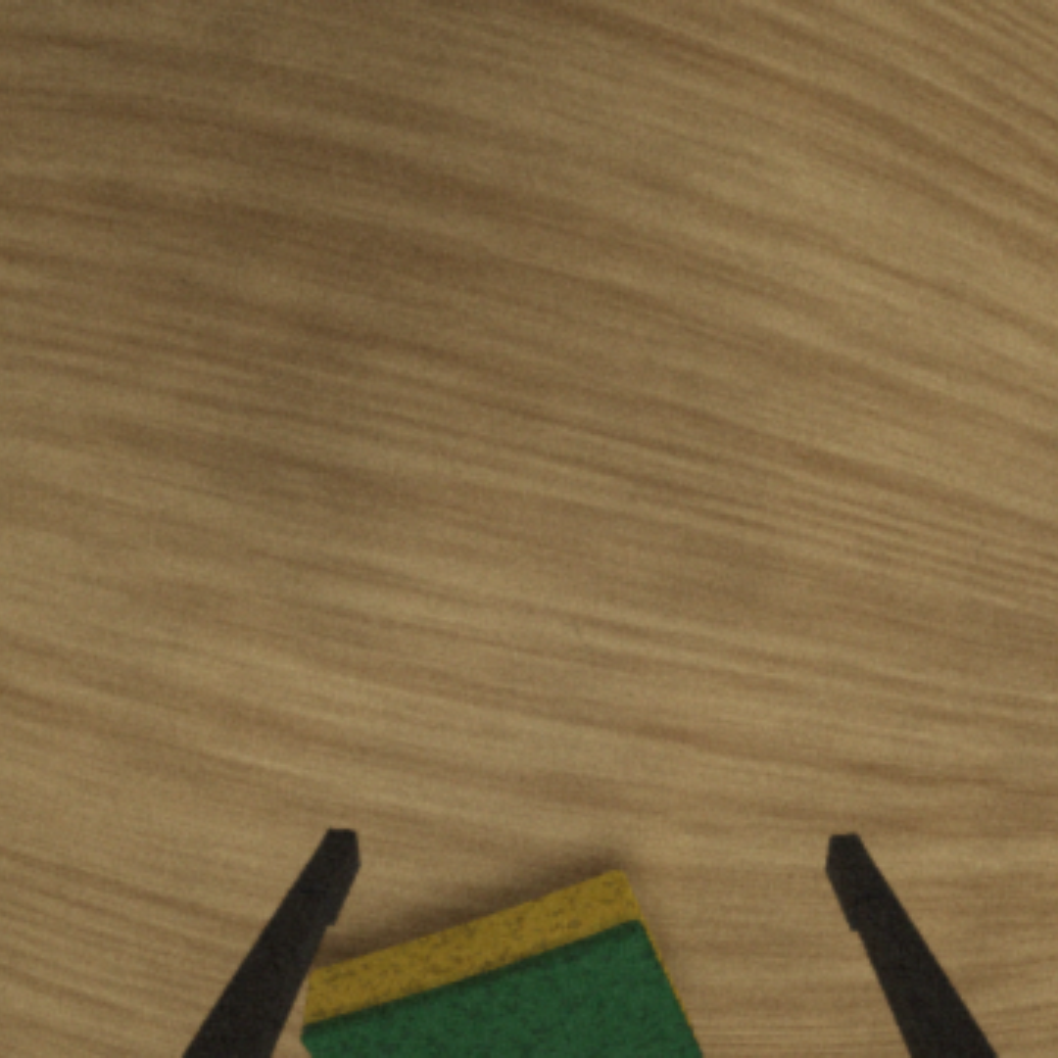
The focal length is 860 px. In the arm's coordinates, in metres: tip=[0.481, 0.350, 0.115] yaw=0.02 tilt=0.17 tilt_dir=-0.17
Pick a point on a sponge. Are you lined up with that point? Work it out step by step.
Sponge: pixel (509, 988)
Where the gripper would land: (545, 695)
Gap right in the picture ≈ -0.013 m
Gap up in the picture ≈ -0.065 m
Picture right, in the arm's axes = (cos(yaw), sin(yaw)) = (cos(0.02), sin(0.02)) = (1.000, 0.020)
Picture up, in the arm's axes = (-sin(yaw), cos(yaw)) = (-0.020, 1.000)
Move = gap right * picture right + gap up * picture up = -0.013 * (1.000, 0.020) + (-0.065) * (-0.020, 1.000) = (-0.012, -0.065) m
New position = tip + move = (0.481, 0.350) + (-0.012, -0.065) = (0.469, 0.285) m
Distance to move = sqrt((-0.012)^2 + (-0.065)^2) = 0.066 m
Lined up (within 0.02 m)? 0.066 >= 0.02, so no
